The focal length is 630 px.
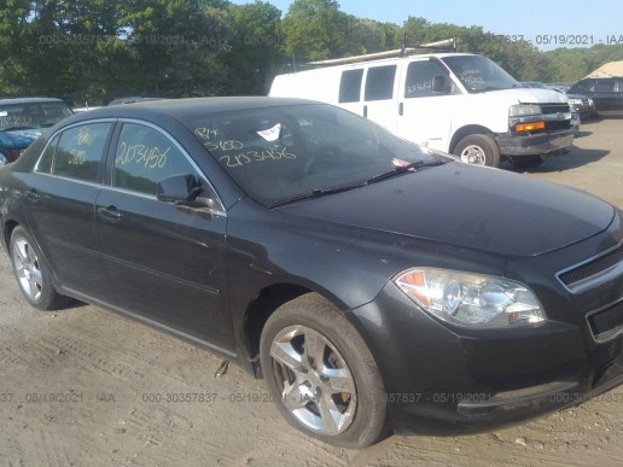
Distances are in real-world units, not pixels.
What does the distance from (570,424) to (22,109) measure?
11773 mm

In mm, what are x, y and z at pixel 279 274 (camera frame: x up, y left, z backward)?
(-198, 153, -3021)

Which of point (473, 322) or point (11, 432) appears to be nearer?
point (473, 322)

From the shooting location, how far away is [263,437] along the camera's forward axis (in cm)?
327

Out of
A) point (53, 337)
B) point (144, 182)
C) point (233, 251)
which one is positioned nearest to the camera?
point (233, 251)

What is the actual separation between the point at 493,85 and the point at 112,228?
758 cm

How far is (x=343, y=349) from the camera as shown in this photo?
2.82 metres

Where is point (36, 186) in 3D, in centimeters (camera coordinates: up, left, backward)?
(35, 208, -485)

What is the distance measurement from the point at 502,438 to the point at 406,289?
1.01m

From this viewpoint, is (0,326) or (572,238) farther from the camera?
(0,326)

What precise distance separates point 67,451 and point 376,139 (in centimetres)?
272

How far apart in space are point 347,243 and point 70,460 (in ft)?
5.99

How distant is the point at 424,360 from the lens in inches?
103

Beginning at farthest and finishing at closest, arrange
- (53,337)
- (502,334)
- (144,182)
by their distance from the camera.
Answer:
1. (53,337)
2. (144,182)
3. (502,334)

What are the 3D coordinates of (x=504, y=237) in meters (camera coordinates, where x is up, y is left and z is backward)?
(-0.02, -0.88, -2.82)

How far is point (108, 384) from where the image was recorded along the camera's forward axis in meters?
4.00

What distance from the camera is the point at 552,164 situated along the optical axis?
11.4 meters

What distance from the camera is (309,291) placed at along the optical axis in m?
3.03

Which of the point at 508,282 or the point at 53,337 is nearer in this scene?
the point at 508,282

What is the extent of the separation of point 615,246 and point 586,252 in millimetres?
264

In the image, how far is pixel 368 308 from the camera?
8.86 feet

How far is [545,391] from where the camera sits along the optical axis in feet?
8.61

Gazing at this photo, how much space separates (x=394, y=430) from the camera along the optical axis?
2.84 metres
